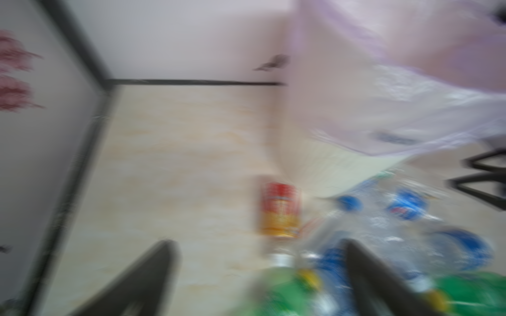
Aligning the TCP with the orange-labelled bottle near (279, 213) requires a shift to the right.
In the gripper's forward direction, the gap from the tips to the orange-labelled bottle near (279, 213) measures 17.4 centimetres.
